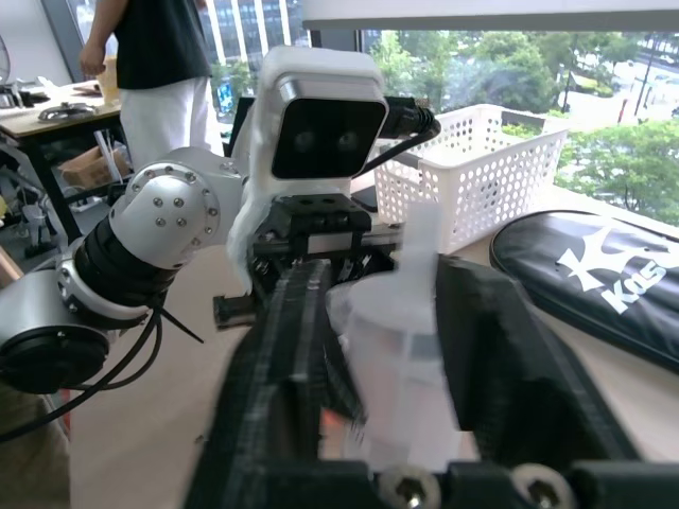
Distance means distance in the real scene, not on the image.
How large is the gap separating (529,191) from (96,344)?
560mm

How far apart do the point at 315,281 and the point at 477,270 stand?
0.032 metres

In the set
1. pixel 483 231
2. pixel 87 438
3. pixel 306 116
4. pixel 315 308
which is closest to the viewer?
pixel 315 308

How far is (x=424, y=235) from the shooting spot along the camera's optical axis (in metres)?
0.118

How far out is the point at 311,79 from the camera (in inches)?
5.82

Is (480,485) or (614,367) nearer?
(480,485)

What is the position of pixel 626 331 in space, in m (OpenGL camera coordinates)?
(0.274, -0.073, -0.390)

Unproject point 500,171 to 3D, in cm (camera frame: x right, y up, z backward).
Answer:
(20.7, 10.3, -52.2)

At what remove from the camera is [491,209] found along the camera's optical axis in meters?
0.564

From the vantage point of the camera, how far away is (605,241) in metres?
0.510

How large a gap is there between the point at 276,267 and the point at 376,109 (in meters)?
0.074

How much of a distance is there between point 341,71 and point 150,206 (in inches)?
5.47

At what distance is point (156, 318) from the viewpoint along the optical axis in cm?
29.9

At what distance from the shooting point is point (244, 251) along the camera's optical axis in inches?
7.08

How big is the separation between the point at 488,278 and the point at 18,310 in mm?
285

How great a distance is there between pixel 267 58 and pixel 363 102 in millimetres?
39

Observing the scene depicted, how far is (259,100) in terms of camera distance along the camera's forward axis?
0.519ft

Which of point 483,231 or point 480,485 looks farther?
point 483,231

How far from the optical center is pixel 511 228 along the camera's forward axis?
0.579m

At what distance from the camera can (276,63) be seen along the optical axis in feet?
0.486

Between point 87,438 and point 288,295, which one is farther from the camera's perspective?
point 87,438

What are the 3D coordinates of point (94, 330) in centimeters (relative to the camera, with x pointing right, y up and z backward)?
(-15.5, -5.0, -26.9)

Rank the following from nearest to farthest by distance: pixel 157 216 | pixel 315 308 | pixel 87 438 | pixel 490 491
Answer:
pixel 490 491, pixel 315 308, pixel 157 216, pixel 87 438
